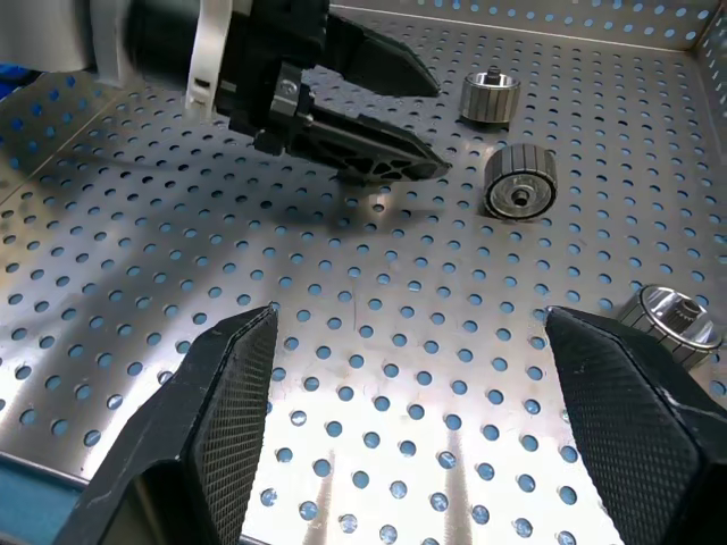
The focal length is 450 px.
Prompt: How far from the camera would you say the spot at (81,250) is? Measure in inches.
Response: It's roughly 9.1 inches from the lens.

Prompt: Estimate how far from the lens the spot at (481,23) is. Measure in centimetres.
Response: Somewhere near 37.3 centimetres.

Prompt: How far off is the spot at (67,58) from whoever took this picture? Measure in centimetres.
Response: The spot at (67,58) sits about 16.2 centimetres away.

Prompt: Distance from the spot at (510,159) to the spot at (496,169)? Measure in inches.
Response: 0.3 inches

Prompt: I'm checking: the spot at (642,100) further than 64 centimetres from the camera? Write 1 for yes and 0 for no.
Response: 0

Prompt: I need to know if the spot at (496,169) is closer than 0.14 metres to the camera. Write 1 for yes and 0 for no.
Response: 0

